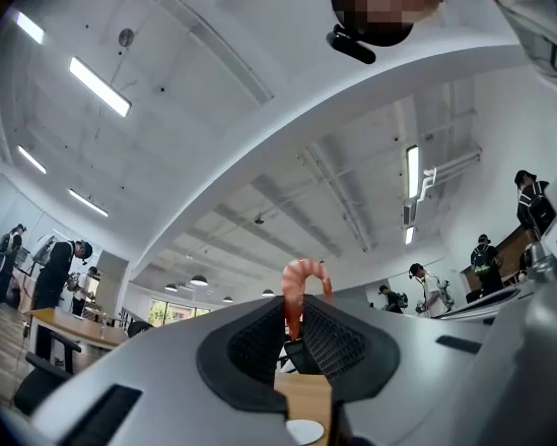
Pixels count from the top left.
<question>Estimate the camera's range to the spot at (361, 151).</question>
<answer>224.5 cm</answer>
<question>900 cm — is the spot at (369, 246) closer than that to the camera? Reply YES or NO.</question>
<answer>YES</answer>
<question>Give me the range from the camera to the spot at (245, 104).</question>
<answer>182.8 cm</answer>
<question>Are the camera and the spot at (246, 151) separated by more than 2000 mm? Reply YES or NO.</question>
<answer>NO</answer>
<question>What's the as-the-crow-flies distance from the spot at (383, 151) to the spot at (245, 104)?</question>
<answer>236.5 cm</answer>
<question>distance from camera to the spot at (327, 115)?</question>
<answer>77.8 cm</answer>
